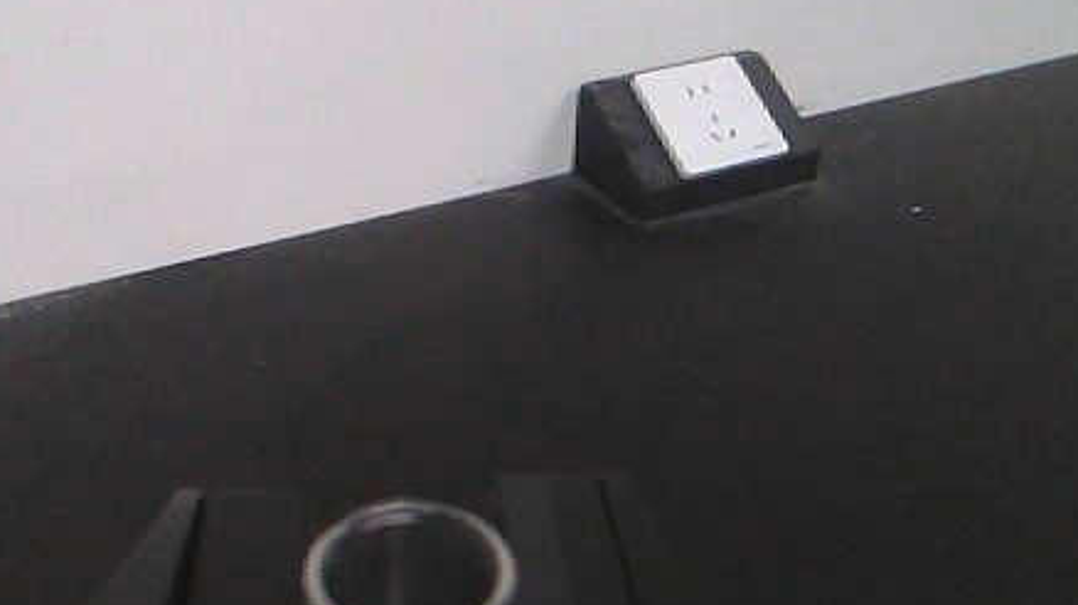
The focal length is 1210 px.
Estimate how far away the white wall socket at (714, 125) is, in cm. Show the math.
Physical size ≈ 8.4 cm
Opposite edges: (679, 64), (737, 164)
Apparent size = √((737 − 679)² + (164 − 64)²) = 116 px
Depth = focal length × physical size ÷ apparent size = 1210 × 8.4 ÷ 116 = 87.6 cm
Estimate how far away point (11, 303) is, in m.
0.734
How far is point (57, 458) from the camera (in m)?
0.610
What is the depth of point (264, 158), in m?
0.765
